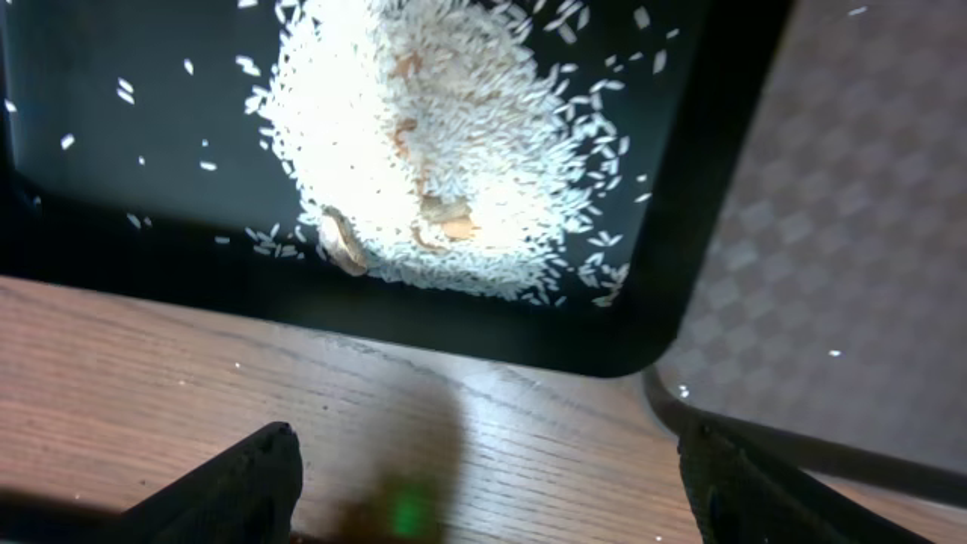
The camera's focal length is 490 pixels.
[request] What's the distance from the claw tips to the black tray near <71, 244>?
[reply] 7.5 in.
